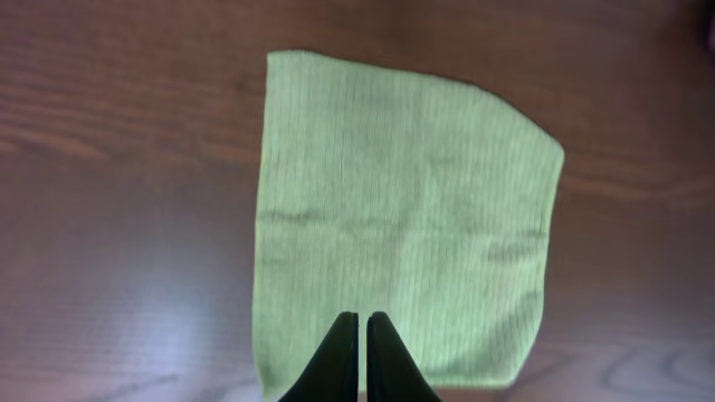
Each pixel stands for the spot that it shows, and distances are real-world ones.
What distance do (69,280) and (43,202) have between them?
0.215ft

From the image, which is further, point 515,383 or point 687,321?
point 687,321

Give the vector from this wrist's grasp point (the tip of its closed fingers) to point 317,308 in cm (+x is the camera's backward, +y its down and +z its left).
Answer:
(-24.3, 6.6, 3.9)

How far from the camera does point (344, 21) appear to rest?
334mm

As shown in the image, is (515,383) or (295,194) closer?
(295,194)

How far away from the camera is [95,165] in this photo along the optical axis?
11.45 inches

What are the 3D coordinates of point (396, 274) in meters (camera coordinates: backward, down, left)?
(-0.354, 0.071, -0.034)

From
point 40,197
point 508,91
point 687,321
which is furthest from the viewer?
point 687,321

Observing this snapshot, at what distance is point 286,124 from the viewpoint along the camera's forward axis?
0.33 metres

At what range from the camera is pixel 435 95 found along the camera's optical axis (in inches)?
14.08

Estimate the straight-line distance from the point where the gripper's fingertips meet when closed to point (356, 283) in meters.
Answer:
0.26

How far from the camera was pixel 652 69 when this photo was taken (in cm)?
42.2

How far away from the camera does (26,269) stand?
0.927 feet

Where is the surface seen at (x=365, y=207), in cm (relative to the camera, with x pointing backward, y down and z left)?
(-34.5, 0.5, -0.5)

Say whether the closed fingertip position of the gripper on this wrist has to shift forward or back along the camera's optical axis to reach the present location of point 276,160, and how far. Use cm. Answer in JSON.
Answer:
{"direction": "forward", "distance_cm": 22.8}

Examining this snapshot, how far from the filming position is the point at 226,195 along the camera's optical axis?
12.43 inches

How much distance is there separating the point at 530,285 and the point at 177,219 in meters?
0.36

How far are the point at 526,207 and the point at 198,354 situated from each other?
0.35 metres

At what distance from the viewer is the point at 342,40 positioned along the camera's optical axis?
0.34m

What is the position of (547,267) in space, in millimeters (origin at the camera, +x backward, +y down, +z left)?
(-397, 72, -206)

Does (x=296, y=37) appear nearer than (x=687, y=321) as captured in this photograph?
Yes

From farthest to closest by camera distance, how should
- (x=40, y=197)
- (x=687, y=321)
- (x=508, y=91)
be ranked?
(x=687, y=321) → (x=508, y=91) → (x=40, y=197)

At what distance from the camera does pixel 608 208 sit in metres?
0.41

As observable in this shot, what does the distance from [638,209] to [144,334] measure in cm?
53.5

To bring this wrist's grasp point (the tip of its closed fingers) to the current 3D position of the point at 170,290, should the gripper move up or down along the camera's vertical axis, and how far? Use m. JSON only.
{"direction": "down", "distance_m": 0.042}

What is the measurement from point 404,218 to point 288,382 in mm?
188

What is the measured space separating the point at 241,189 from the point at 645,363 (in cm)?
50.8
